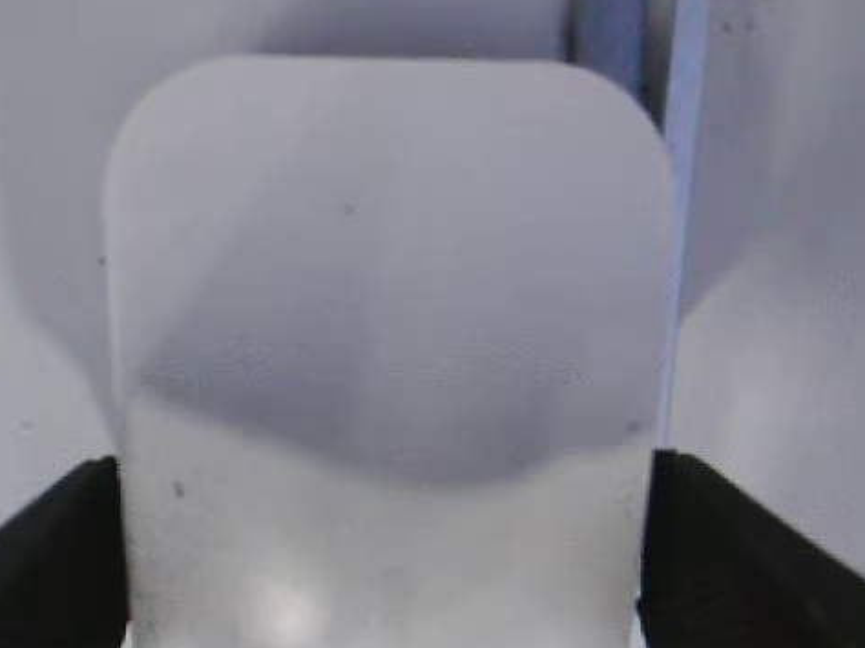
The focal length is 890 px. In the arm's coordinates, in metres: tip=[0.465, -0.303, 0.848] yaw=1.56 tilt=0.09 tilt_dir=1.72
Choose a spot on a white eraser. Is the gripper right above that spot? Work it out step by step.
White eraser: pixel (385, 285)
Spot straight below the gripper: (384, 512)
Offset right in the image: about 0.000 m
Offset up in the image: about 0.035 m
Image right, in the arm's axes = (cos(yaw), sin(yaw)) = (cos(1.56), sin(1.56)) = (0.011, 1.000)
Image up, in the arm's axes = (-sin(yaw), cos(yaw)) = (-1.000, 0.011)
Move = offset right * image right + offset up * image up = 0.000 * (0.011, 1.000) + 0.035 * (-1.000, 0.011) = (-0.035, 0.000) m
Goal = tip + move = (0.465, -0.303) + (-0.035, 0.000) = (0.430, -0.303) m
Distance to move = sqrt((-0.035)^2 + 0.000^2) = 0.035 m
Lined up (within 0.02 m)? 0.035 >= 0.02, so no
